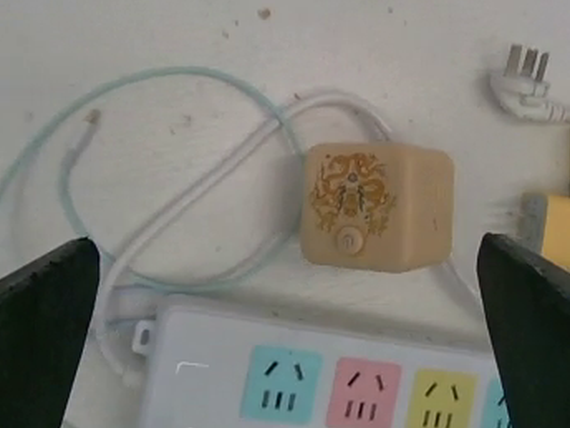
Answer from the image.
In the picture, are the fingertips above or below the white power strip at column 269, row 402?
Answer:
Above.
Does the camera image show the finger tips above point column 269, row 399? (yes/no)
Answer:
Yes.
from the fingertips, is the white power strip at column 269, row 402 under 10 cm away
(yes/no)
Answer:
No.
